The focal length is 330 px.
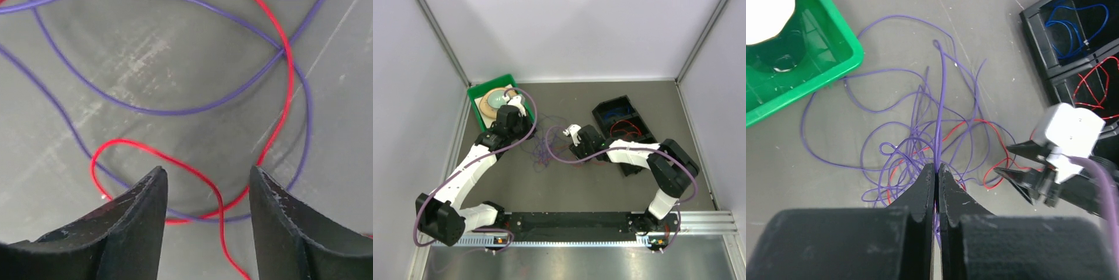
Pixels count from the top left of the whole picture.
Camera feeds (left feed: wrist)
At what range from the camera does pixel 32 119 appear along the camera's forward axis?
165mm

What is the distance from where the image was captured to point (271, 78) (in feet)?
0.503

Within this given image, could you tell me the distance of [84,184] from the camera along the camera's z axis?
17.1cm

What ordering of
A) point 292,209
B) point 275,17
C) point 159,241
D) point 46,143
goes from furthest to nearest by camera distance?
1. point 46,143
2. point 275,17
3. point 159,241
4. point 292,209

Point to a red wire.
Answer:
[288, 51]

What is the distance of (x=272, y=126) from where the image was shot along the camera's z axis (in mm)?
159

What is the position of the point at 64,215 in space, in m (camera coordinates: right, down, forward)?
(-0.062, 0.039, 0.176)

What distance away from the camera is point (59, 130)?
16.5 centimetres

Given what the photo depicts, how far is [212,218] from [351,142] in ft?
0.264

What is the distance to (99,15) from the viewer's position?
0.151 metres

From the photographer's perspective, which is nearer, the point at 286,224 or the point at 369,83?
the point at 286,224

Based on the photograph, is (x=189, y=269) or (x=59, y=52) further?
(x=189, y=269)

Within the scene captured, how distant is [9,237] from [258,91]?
0.149m

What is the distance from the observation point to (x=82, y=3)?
151 mm

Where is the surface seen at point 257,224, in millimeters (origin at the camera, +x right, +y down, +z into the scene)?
(25, 29, 115)

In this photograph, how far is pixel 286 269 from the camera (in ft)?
0.234

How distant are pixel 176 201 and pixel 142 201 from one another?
68 mm

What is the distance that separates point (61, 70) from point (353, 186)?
0.156 meters
